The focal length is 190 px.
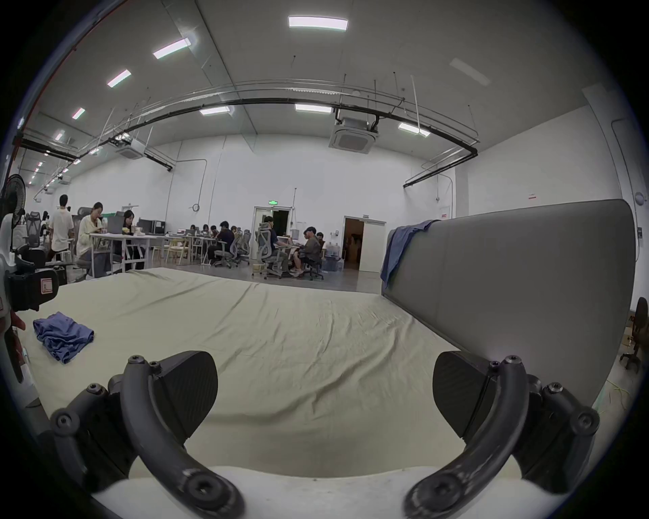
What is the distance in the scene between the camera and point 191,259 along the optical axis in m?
4.605

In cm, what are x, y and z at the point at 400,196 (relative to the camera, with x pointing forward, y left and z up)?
(743.6, -323.2, 268.5)

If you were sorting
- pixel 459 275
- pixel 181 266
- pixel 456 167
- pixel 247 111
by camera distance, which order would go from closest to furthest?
pixel 459 275 < pixel 181 266 < pixel 247 111 < pixel 456 167

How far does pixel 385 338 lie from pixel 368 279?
5.199 metres

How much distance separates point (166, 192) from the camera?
21.595ft

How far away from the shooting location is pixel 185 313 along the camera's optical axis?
628 mm

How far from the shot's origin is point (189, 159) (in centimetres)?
658.0

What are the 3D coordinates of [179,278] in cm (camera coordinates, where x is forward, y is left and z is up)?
(111.2, 102.7, -13.2)

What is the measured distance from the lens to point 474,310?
512mm

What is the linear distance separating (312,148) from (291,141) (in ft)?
3.044

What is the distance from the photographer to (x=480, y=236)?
525mm

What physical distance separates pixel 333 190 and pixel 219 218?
15.565 feet

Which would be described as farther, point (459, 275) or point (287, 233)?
point (287, 233)

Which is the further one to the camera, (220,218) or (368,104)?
(220,218)

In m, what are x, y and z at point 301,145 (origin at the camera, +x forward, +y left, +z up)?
(6.980, 0.955, 4.697)

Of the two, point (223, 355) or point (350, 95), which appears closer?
point (223, 355)

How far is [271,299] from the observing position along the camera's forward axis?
40.51 inches

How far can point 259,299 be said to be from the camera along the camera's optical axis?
1.003m

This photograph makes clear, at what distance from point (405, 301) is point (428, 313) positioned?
0.789ft

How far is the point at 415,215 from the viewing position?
7.545 metres

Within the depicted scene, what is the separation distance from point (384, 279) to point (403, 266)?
228 mm

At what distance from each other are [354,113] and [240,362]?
6.864 meters

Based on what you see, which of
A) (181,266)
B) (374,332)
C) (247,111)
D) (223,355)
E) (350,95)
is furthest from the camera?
(247,111)
